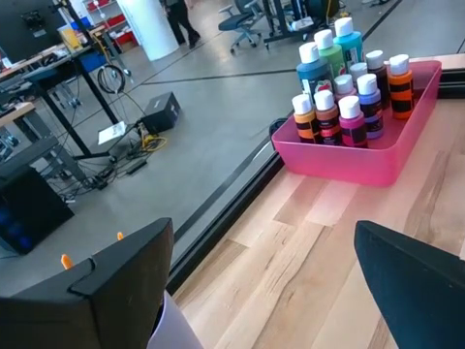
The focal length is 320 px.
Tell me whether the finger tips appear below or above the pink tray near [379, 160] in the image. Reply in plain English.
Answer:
The finger tips appear below the pink tray near [379, 160] in the image.
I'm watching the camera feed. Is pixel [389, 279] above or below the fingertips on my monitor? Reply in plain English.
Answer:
In the image, pixel [389, 279] is below the fingertips.
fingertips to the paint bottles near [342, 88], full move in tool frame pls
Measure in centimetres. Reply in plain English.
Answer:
Roughly 15.5 cm right, 1.8 cm up and 41.4 cm forward.
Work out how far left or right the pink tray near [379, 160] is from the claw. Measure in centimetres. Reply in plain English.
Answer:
16.6 cm right, more or less.
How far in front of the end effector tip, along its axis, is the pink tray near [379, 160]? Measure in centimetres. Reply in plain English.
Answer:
27.5 cm ahead.
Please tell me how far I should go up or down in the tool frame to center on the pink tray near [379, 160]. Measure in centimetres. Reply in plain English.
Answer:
In the gripper's own frame, the vertical correction needed to align with the pink tray near [379, 160] is 5.7 cm down.
